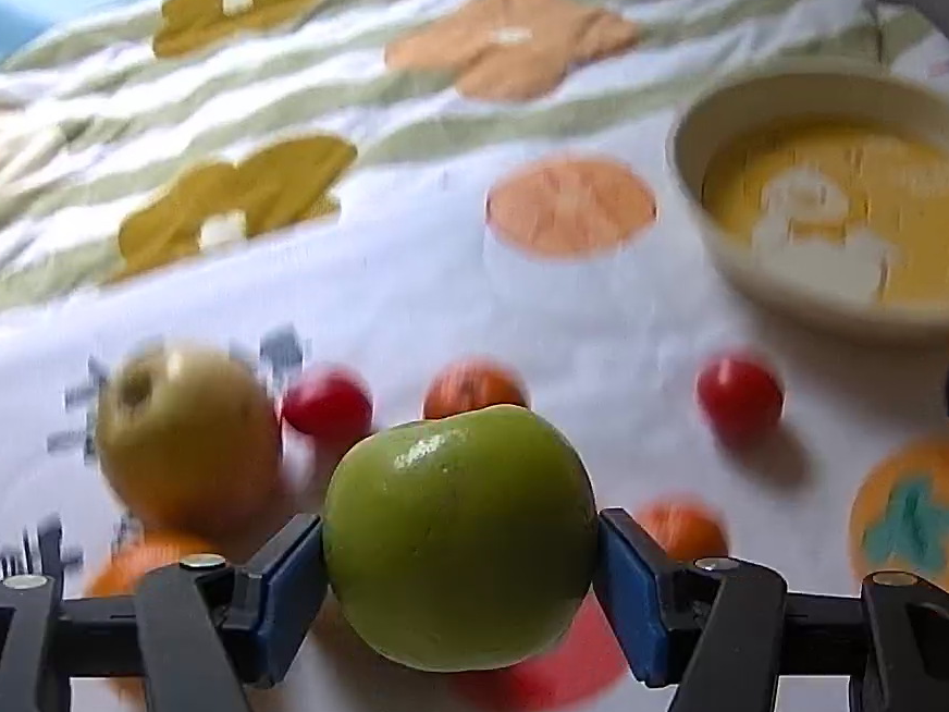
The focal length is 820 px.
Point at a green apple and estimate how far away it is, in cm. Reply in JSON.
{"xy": [460, 527], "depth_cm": 12.5}
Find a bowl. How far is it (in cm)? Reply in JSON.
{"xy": [799, 90], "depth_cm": 41.1}
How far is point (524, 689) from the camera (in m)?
0.242
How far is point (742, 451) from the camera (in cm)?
29.0
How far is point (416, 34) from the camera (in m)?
0.954
